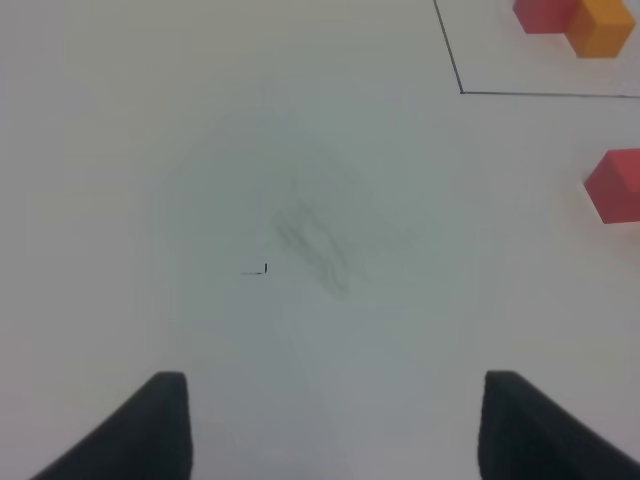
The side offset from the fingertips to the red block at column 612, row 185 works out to 22 cm right.
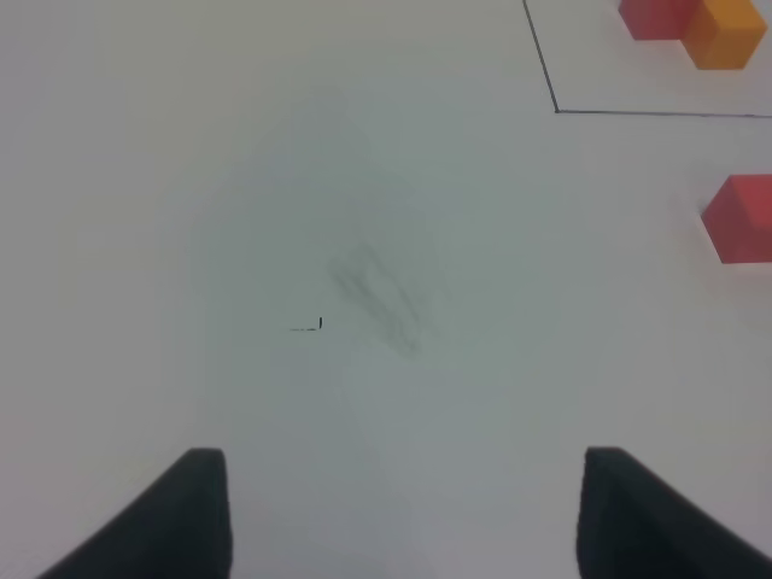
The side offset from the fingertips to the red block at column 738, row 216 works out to 22 cm right.
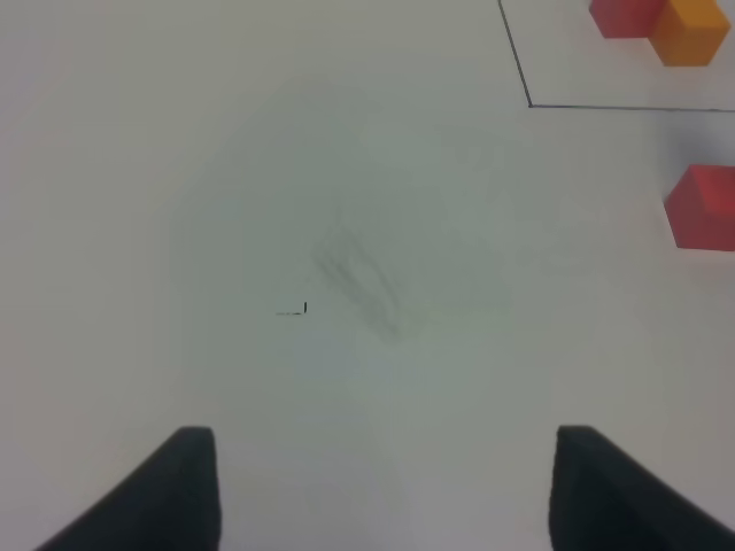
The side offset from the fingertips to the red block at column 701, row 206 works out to 21 cm right.
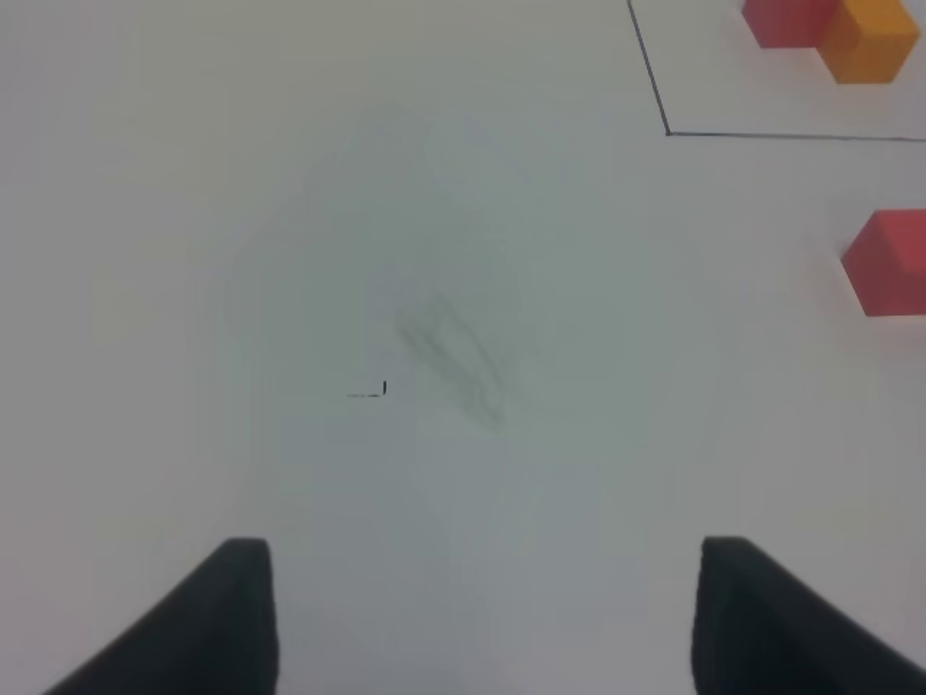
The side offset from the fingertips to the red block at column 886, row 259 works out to 22 cm right.
